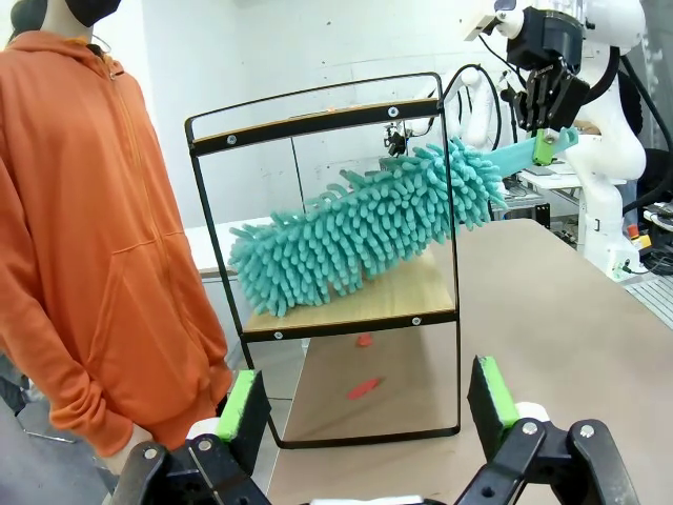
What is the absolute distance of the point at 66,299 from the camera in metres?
0.381

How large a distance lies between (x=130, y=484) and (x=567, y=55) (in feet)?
1.594

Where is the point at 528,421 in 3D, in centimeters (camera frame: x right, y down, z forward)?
(5.2, 4.4, 8.8)

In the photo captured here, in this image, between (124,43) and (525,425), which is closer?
(525,425)

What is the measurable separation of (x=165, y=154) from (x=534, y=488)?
1.992 metres

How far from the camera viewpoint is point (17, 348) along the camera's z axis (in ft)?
0.999

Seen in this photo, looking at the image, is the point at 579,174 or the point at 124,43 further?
the point at 124,43

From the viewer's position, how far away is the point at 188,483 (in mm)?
89

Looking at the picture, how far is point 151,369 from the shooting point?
1.545ft

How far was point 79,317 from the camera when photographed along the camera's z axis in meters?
0.395

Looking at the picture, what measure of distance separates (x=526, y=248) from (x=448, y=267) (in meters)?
0.217

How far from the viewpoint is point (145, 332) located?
46.6 cm

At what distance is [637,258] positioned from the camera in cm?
84.2

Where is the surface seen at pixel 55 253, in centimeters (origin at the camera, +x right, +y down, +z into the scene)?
(-33.6, -0.6, 36.7)

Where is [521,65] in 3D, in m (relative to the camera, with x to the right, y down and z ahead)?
(0.220, -0.230, 0.379)

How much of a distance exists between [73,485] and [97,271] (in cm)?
130.8

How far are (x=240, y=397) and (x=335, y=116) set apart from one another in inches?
8.69

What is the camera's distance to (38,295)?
350 millimetres

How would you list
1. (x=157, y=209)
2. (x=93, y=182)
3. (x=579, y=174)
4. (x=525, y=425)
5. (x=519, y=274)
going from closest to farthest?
(x=525, y=425)
(x=93, y=182)
(x=157, y=209)
(x=519, y=274)
(x=579, y=174)

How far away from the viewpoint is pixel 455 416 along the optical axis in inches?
16.05

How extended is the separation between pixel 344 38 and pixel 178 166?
2176mm

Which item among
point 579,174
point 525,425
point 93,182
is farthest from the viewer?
point 579,174

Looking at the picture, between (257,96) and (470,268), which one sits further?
(257,96)
